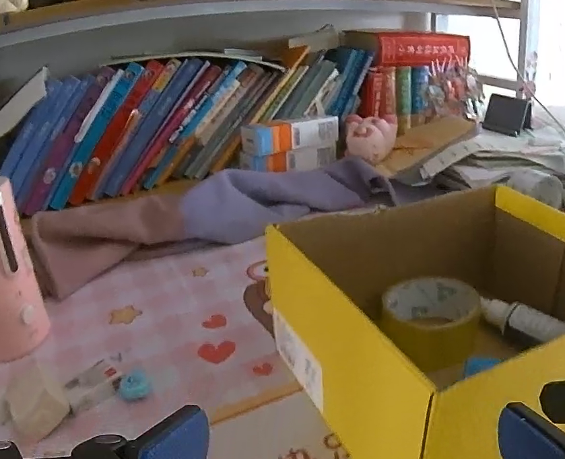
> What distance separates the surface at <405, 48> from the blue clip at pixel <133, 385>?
75.4 centimeters
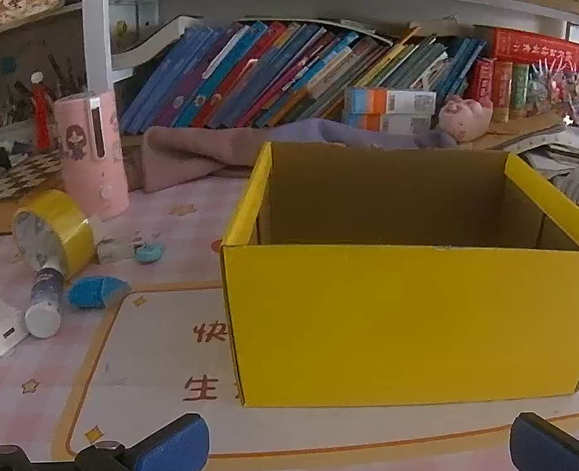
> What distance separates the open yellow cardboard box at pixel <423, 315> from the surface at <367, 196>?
21.3 centimeters
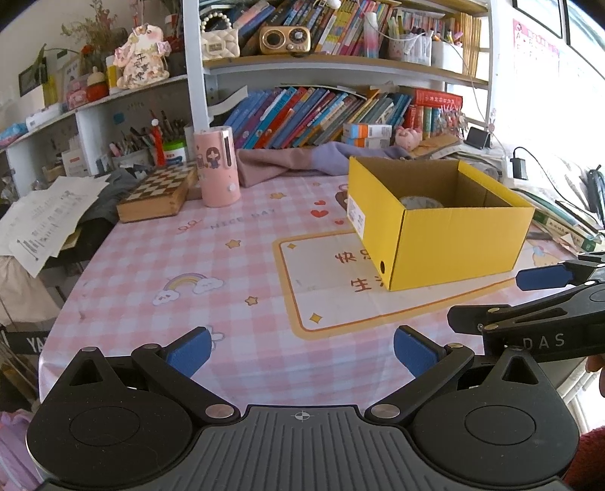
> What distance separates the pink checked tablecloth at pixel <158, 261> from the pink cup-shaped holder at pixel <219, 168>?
22.7 centimeters
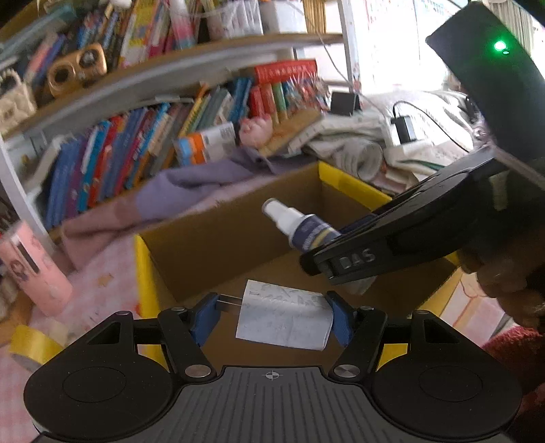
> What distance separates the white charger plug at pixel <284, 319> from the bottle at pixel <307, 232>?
8.4 centimeters
